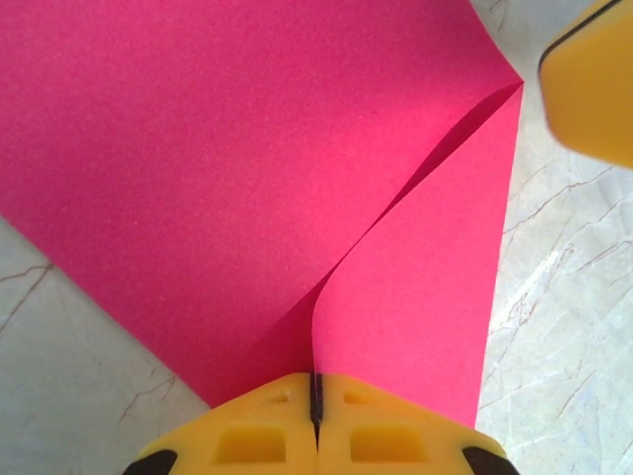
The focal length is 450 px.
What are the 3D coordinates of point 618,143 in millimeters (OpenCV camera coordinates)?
(42, -13, 63)

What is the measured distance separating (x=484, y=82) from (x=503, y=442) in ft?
0.309

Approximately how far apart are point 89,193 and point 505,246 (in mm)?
93

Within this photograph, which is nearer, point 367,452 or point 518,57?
point 367,452

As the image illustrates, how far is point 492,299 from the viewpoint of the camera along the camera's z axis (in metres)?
0.113

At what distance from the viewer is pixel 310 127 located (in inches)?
3.35

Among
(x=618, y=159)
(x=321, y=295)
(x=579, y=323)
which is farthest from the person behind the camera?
(x=579, y=323)

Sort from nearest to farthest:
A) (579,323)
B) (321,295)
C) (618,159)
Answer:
(618,159) → (321,295) → (579,323)

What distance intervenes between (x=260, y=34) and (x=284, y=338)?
0.188 ft

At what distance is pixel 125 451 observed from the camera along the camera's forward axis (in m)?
0.082

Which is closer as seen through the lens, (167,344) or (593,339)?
(167,344)

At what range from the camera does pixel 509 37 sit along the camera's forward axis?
10.3cm

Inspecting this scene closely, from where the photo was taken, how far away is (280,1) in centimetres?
7.9

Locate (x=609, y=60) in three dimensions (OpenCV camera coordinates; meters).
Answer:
(0.039, -0.023, 0.059)

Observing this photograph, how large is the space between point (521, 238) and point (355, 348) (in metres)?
0.053

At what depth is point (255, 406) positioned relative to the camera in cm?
7.6

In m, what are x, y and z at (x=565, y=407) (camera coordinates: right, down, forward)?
(0.073, 0.050, 0.132)

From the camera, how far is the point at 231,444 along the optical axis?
2.80 inches

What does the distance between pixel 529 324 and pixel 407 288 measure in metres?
0.044

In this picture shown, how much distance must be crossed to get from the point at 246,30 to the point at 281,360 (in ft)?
0.204

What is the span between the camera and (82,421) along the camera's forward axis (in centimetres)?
7.8

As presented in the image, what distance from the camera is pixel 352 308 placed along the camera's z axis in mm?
95

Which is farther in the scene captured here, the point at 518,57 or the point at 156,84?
the point at 518,57
